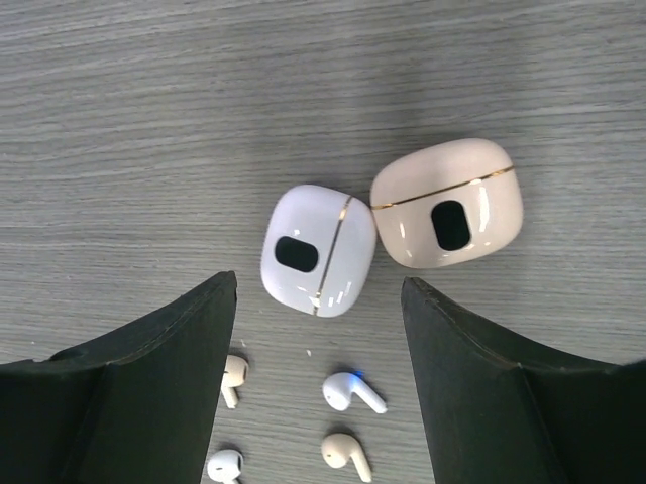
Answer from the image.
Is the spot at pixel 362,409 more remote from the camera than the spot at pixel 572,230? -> Yes.
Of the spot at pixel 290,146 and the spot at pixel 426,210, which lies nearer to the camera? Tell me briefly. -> It looks like the spot at pixel 426,210 is nearer.
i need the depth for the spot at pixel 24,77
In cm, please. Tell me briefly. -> Roughly 19.4 cm from the viewpoint.
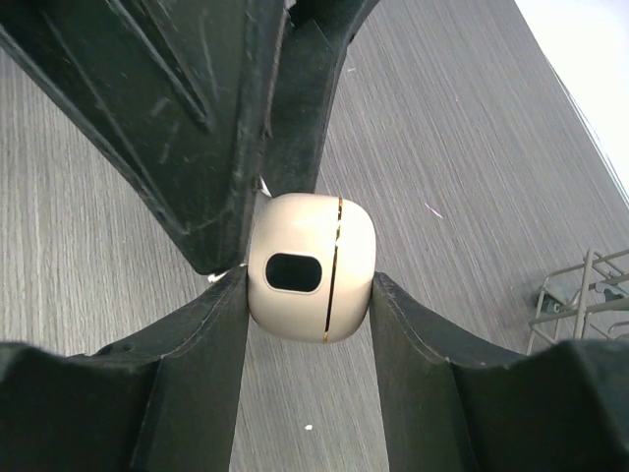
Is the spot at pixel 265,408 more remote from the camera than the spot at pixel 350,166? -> No.
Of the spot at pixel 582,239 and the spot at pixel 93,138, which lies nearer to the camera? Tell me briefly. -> It looks like the spot at pixel 93,138 is nearer.
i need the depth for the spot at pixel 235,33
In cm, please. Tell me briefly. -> Roughly 7.7 cm from the viewpoint.
